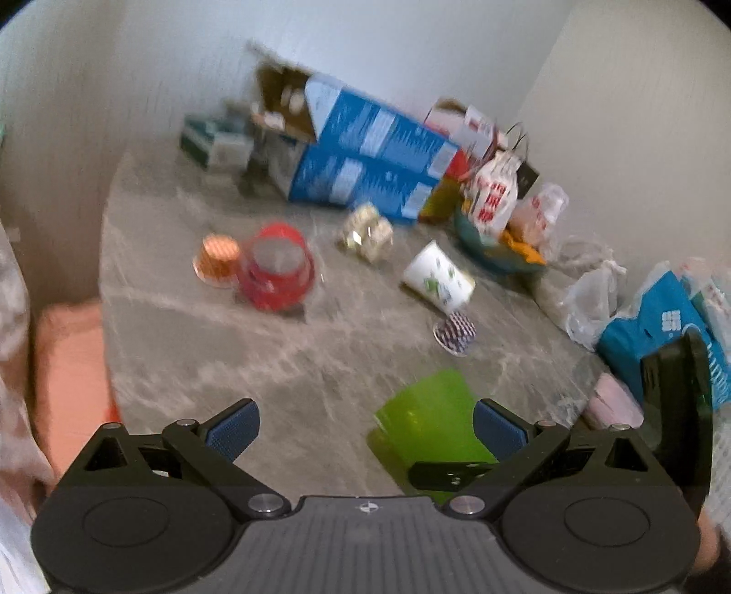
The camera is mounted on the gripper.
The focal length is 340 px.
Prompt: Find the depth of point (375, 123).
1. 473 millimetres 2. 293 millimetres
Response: 1. 473 millimetres

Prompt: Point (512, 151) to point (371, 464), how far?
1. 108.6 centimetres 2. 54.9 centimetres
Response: 1. 108.6 centimetres

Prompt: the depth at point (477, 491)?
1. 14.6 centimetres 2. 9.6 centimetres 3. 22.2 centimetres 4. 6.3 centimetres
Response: 4. 6.3 centimetres

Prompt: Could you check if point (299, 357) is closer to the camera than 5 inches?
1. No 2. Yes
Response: 1. No

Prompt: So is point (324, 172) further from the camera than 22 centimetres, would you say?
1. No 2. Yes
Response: 2. Yes

